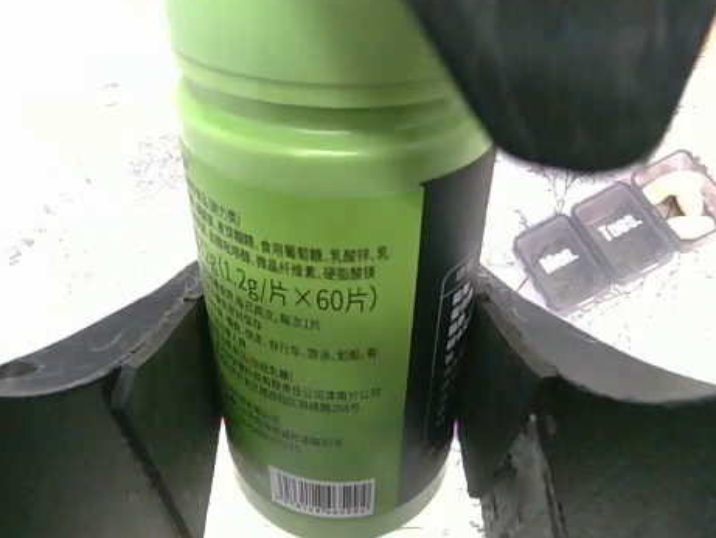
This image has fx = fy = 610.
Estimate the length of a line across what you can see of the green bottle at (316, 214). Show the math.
Real size ≈ 4.4 cm
Edges: (196, 233), (487, 187)
Apparent size = sqrt((487 - 196)^2 + (233 - 187)^2) = 295 px
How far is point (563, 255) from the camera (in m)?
0.257
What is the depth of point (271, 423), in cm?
10.2
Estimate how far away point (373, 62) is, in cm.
6.7
